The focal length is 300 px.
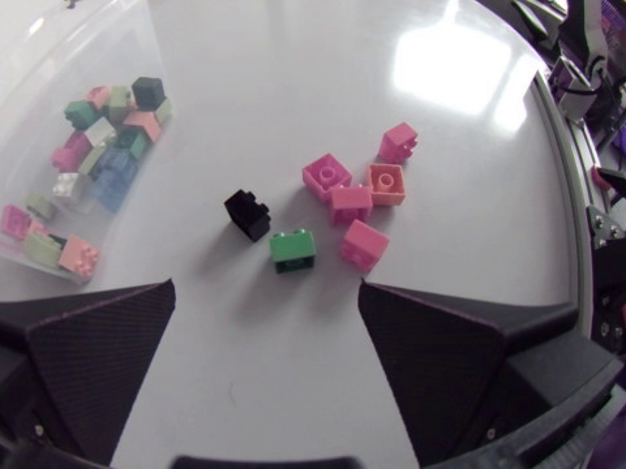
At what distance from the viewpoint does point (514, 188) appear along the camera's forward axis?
0.281 meters

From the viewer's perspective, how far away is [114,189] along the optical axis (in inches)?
9.18

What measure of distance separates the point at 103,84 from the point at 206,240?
0.536 feet

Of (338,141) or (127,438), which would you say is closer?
(127,438)

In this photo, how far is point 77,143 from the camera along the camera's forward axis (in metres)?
0.164

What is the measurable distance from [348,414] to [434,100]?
35.3 cm

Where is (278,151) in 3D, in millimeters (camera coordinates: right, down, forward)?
(-33, -83, 286)

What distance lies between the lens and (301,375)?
20.7 cm

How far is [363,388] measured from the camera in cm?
20.4

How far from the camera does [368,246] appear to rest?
0.216 meters

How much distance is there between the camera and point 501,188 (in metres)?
0.280

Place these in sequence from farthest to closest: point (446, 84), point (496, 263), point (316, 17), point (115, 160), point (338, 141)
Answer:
point (316, 17), point (446, 84), point (338, 141), point (496, 263), point (115, 160)

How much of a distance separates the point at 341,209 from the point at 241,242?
3.48 inches

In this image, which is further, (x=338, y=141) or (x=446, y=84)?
(x=446, y=84)

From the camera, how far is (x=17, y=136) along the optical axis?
0.101m

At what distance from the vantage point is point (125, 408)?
0.061 m

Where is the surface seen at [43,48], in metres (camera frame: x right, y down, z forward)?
(-0.306, -0.216, 0.182)

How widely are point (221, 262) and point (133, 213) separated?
0.110 meters

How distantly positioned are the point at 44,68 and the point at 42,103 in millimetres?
24

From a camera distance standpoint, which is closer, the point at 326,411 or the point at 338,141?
the point at 326,411

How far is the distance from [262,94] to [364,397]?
0.331m

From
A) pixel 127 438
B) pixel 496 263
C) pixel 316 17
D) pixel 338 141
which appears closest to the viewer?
pixel 127 438

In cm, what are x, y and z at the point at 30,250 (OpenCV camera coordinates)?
(-20.2, 1.7, 14.1)
